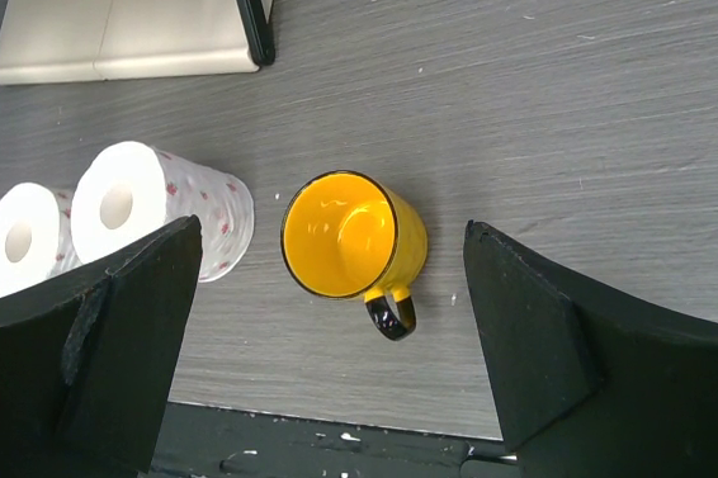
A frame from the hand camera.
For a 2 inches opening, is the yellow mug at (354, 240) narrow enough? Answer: no
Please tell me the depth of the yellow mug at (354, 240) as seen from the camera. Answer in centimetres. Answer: 40.9 centimetres
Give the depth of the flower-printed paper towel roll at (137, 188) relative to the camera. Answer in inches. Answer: 15.1 inches
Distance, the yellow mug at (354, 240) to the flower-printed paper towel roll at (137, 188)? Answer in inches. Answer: 6.9 inches
